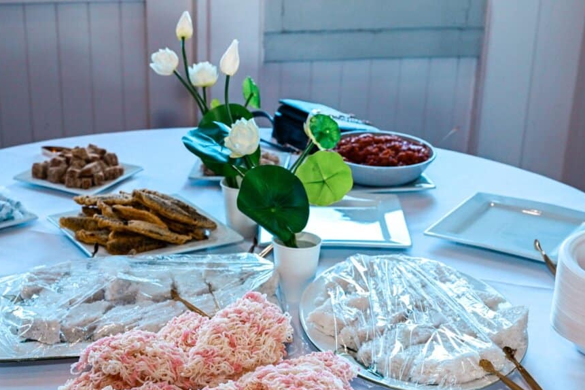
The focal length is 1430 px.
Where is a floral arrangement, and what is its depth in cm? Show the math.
Position in the image: (242, 149)
Opposite edges: (166, 49), (310, 216)
Span in the image = √((310 - 166)² + (216 - 49)²) = 221 px
Real span ≈ 33.7 cm
Depth = focal length × real span / span in the image = 1430 × 33.7 / 221 = 218.1 cm
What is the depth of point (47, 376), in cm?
199.4
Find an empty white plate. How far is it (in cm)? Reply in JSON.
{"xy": [513, 224], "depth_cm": 251.5}
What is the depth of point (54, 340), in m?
2.033
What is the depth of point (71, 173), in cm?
265.9
